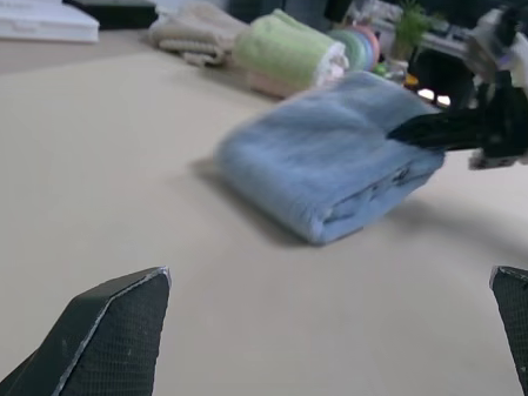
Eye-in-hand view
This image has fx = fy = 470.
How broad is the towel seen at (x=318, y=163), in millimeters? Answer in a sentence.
The towel seen at (x=318, y=163) is approximately 114 millimeters in width.
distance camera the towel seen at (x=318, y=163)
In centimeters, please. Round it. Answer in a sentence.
The towel seen at (x=318, y=163) sits 33 centimeters from the camera.
